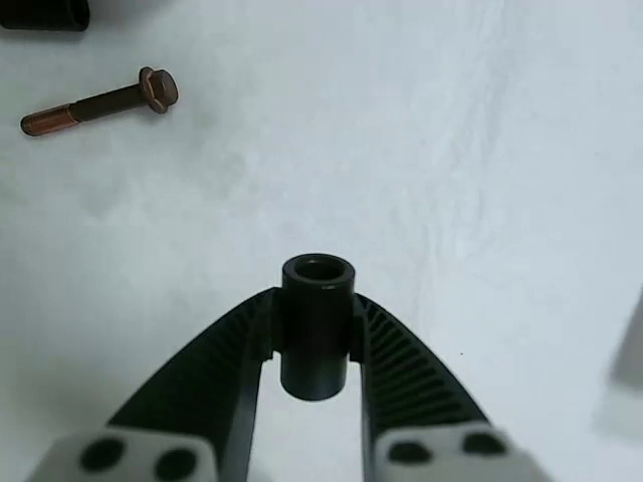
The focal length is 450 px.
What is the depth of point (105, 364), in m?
0.248
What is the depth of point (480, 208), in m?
0.227
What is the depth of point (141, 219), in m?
0.229
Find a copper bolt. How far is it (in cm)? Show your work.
Position in the image: (155, 90)
Opposite edges: (50, 108), (176, 86)
Apparent size = sqrt((176 - 50)**2 + (108 - 86)**2) = 128 px
Real size ~ 6.0 cm
Distance = focal length * real size / apparent size = 450 * 6.0 / 128 = 21.1 cm
